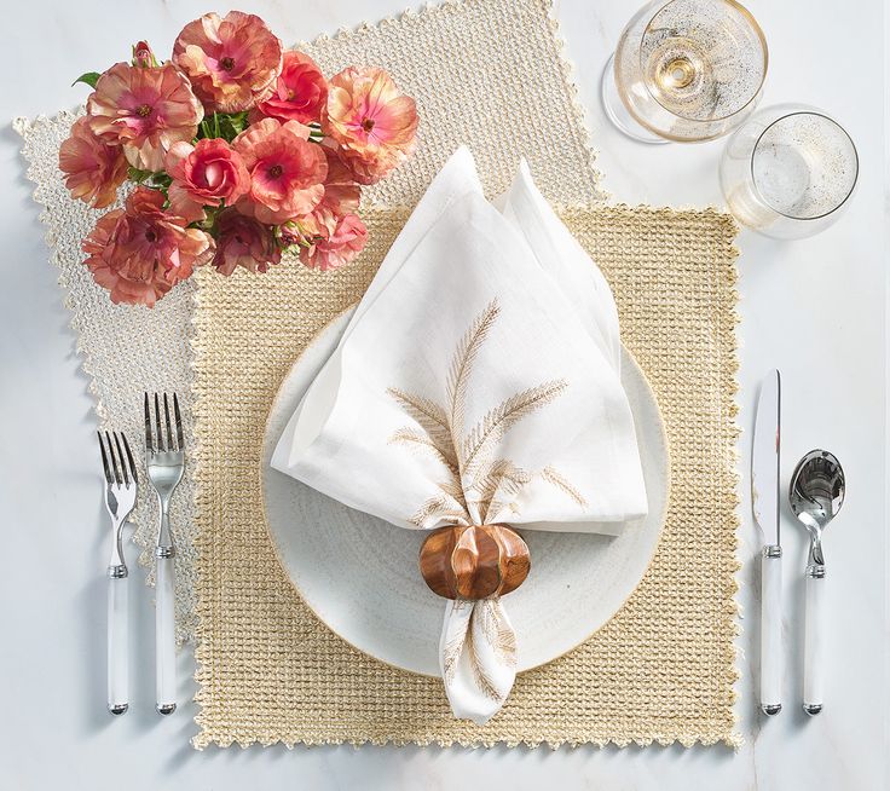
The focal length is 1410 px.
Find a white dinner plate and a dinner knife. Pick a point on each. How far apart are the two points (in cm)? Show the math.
White dinner plate: pixel (386, 554), depth ≈ 99.3 cm
Dinner knife: pixel (768, 537), depth ≈ 102.0 cm
Difference in the image plane ≈ 27.5 cm
Depth difference = 102.0 - 99.3 = 2.7 cm
Distance = √(difference in the image plane² + depth difference²) = √(27.5² + 2.7²) = 27.6 cm
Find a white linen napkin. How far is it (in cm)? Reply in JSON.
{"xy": [475, 399], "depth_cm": 94.3}
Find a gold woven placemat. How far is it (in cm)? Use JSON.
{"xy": [561, 696], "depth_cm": 101.8}
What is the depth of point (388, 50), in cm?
102.7
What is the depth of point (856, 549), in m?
1.044
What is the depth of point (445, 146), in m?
1.022
